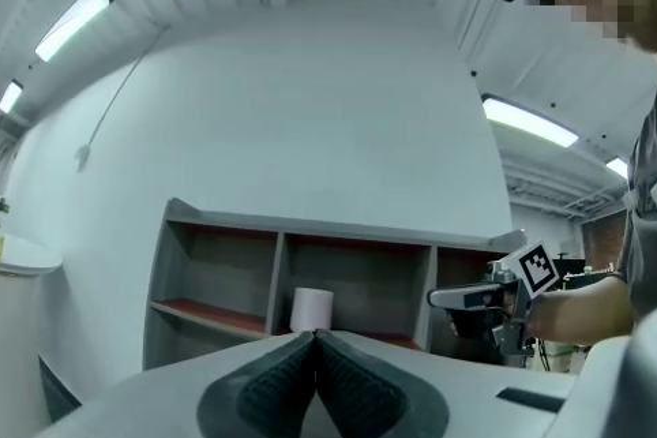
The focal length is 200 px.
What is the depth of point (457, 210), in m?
0.52
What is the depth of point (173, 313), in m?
0.41
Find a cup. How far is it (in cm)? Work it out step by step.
Pixel: (311, 309)
Endpoints: (292, 309), (332, 312)
Apparent size = √((332 - 292)² + (312 - 309)²) = 40 px
Actual size ≈ 7.9 cm
Distance = focal length × actual size / apparent size = 200 × 7.9 / 40 = 39.5 cm
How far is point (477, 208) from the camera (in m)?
0.51
